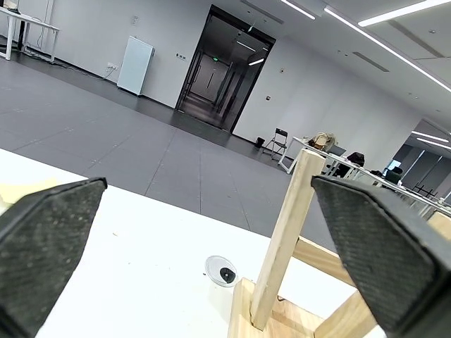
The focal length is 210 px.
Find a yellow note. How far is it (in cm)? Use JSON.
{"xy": [11, 193], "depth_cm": 30.5}
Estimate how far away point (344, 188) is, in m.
0.07
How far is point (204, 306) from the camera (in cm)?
28.4
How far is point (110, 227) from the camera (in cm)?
33.6
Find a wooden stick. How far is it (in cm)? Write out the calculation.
Pixel: (292, 224)
Endpoints: (272, 235), (295, 243)
Apparent size = √((295 − 272)² + (243 − 235)²) = 24 px
True size ≈ 2.5 cm
Depth = focal length × true size / apparent size = 210 × 2.5 / 24 = 21.9 cm
